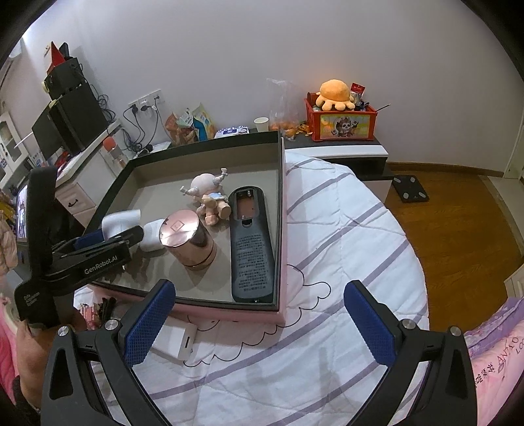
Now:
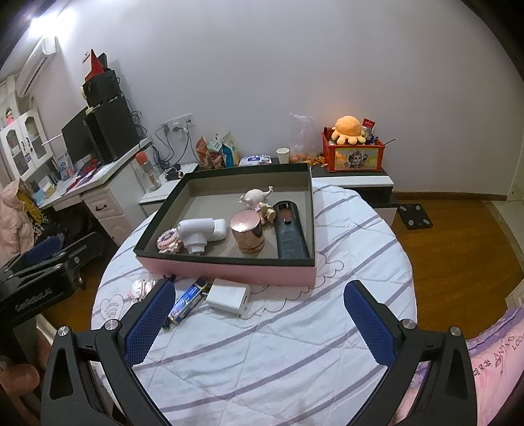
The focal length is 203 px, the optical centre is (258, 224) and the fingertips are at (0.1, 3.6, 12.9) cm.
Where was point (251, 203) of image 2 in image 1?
[198, 194]
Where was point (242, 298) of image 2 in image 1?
[181, 342]
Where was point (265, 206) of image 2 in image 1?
[212, 199]
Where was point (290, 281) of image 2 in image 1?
[247, 319]
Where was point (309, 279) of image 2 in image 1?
[274, 318]
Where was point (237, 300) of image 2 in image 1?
[174, 346]
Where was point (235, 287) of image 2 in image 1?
[171, 327]
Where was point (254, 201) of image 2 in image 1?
[201, 191]
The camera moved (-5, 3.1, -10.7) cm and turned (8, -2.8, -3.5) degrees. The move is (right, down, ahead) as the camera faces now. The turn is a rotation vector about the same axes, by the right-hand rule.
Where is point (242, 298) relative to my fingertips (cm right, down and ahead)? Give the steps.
Same point in image 1: (181, 342)
Lens distortion: too large to triangulate
Depth ≈ 24.7 cm
Right of the camera ≈ -2.0 cm
Down from the camera ≈ 9.4 cm
From the fingertips = (right, down, depth) − fingertips = (-2.0, 9.4, 24.7) − (0.1, 3.6, 12.9) = (-2.1, 5.8, 11.8) cm
Between the fingers? no
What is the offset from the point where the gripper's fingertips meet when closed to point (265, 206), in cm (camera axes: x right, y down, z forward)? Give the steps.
Same point in image 1: (212, 199)
Lens distortion: small
With the camera's turn undone = (212, 199) rotated by (-8, 2.8, 3.5) degrees = (223, 225)
Shift in x = 223 − 265 = -42 px
Pixels from centre = 223 − 258 = -35 px
Depth = (focal length × move right − pixels from centre × move ahead) / shift = (203 × (-5) − (-35) × (-10.7)) / (-42) = (-1015 − 374.5) / (-42) = -1389.5 / (-42) = 33.1 cm
Right of the camera = (x − centre x) × depth / focal length = (265 − 258) × 33.1 / 203 = 1.1 cm
Down from the camera = (y − centre y) × depth / focal length = (206 − 224) × 33.1 / 203 = -2.9 cm
From the fingertips = (right, down, depth) − fingertips = (1.1, -2.9, 33.1) − (0.1, 3.6, 12.9) = (1.0, -6.5, 20.2) cm
Between the fingers? no
